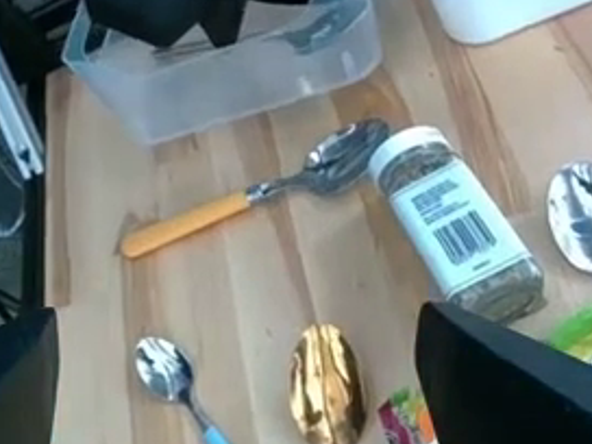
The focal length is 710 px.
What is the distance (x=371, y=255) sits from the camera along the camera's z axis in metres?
0.42

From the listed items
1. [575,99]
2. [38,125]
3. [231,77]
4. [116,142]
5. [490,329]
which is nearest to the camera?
[490,329]

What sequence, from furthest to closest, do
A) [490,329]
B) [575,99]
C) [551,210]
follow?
[575,99] → [551,210] → [490,329]

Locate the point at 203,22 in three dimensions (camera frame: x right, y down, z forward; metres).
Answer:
(-0.055, -0.116, 0.410)

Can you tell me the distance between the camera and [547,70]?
1.427ft

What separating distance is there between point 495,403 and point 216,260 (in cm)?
36.7

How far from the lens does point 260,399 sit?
1.298 ft

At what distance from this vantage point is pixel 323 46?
44.6 cm

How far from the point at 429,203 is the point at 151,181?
0.21 meters

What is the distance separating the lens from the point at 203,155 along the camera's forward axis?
1.621 feet

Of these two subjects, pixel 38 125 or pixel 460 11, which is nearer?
pixel 460 11

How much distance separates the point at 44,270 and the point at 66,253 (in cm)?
2.1

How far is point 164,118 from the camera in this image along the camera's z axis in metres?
0.49

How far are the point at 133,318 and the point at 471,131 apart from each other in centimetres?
23.6

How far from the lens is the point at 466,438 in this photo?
97 millimetres

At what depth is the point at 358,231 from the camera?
0.43m

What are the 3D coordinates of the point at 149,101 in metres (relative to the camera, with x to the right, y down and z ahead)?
(-0.100, -0.082, 0.471)

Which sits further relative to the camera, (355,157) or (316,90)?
(316,90)

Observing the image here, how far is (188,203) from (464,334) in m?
0.40

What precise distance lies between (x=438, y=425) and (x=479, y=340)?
18 millimetres

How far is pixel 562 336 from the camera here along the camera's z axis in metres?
0.34

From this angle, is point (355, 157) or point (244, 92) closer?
point (355, 157)

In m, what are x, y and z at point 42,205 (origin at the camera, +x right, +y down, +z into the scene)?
(-0.196, -0.013, 0.527)
